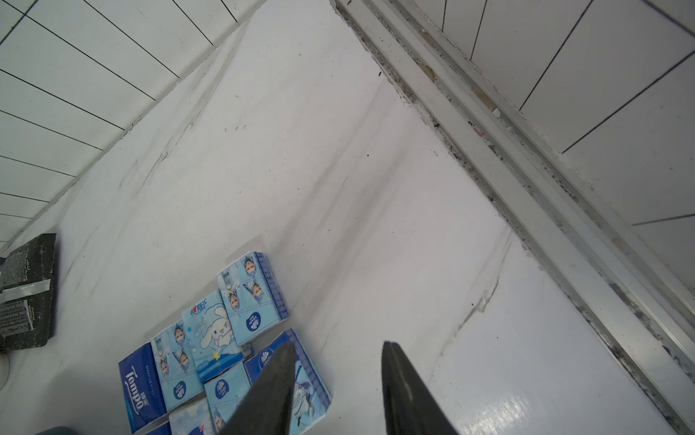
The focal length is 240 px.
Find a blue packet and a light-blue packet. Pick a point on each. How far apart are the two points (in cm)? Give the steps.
Blue packet: at (254, 304), depth ≈ 24.3 cm
Light-blue packet: at (177, 373), depth ≈ 25.5 cm
Gap across the image ≈ 11.3 cm
Depth gap = 25.5 − 24.3 = 1.2 cm
Distance = √(gap across the image² + depth gap²) = √(11.3² + 1.2²) = 11.4 cm
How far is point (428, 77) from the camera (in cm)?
26.3
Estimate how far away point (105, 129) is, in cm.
40.6
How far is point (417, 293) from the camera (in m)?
0.23
